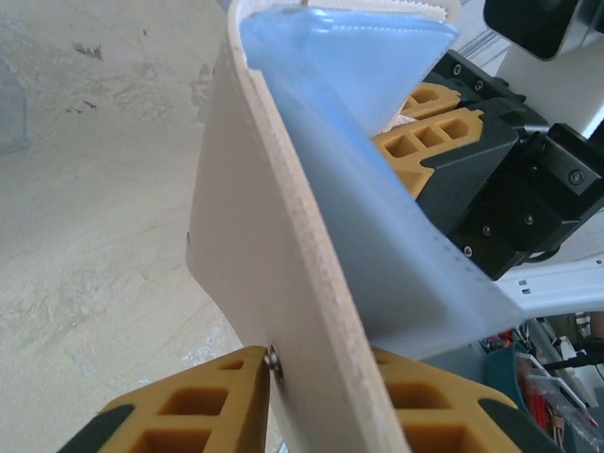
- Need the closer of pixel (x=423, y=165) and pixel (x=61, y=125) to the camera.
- pixel (x=423, y=165)
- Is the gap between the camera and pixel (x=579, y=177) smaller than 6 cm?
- no
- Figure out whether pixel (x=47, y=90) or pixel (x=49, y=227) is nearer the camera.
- pixel (x=49, y=227)
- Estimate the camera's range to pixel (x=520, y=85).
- 17.0 cm
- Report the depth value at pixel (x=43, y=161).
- 30.9 cm
